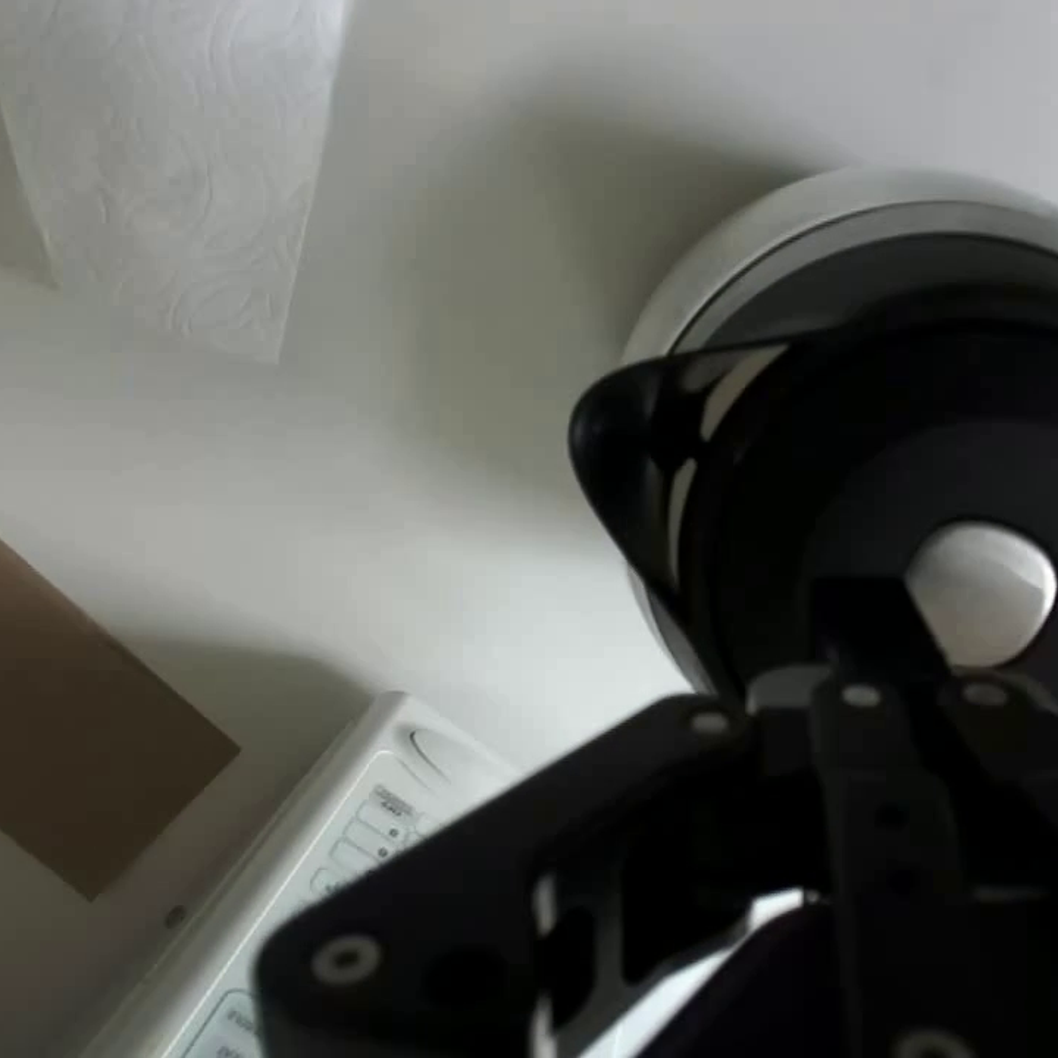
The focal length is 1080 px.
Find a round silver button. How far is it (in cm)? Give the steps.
Position in the image: (985, 588)
Endpoints: (949, 526), (1022, 652)
Apparent span = sqrt((1022 - 949)^2 + (652 - 526)^2) = 146 px
Actual span ≈ 2.6 cm
Distance from the camera = focal length * actual span / apparent span = 1080 * 2.6 / 146 = 19.2 cm
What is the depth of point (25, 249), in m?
0.406
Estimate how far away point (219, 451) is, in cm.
43.0
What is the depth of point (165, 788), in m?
0.466
